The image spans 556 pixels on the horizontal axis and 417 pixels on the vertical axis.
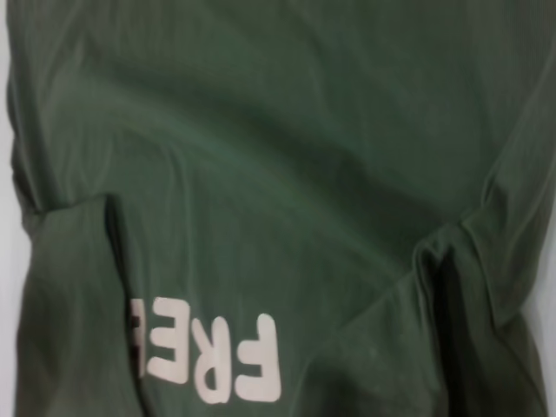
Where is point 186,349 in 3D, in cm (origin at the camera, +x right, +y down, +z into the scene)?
(-5.9, 8.6, 32.5)

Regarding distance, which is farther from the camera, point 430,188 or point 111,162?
point 111,162

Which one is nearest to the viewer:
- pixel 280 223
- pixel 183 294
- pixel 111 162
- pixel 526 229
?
pixel 526 229

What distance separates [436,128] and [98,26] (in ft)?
0.967

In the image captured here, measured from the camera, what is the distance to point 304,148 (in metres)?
0.269

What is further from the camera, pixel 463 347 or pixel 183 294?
pixel 183 294

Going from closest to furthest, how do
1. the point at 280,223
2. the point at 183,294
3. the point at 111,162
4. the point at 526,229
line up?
the point at 526,229
the point at 280,223
the point at 183,294
the point at 111,162

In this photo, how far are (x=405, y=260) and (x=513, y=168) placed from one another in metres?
0.057

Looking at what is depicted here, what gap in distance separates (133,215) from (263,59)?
151 millimetres

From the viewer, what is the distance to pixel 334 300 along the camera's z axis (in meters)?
0.250

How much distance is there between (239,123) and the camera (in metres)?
0.301

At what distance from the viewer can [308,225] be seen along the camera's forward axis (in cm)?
26.4

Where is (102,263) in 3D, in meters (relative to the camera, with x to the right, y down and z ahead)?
(-0.129, 0.038, 0.378)

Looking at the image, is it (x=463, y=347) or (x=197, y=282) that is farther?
(x=197, y=282)

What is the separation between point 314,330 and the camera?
0.258 metres

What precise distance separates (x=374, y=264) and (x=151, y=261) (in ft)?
0.574

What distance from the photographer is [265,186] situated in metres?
0.285

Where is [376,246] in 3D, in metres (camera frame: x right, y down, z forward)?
(0.042, 0.016, 0.237)

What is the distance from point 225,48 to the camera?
12.29 inches

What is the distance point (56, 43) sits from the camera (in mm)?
451

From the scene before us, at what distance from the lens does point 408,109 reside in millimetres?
232

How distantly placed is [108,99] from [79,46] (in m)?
0.065

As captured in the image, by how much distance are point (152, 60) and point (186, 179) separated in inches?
3.56
